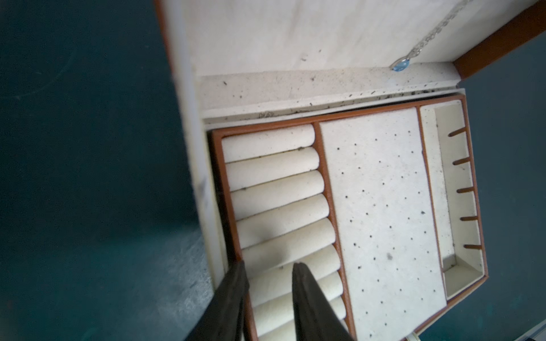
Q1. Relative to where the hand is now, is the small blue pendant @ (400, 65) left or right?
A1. Right.

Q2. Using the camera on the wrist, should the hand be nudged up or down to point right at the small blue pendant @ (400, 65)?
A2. Up.

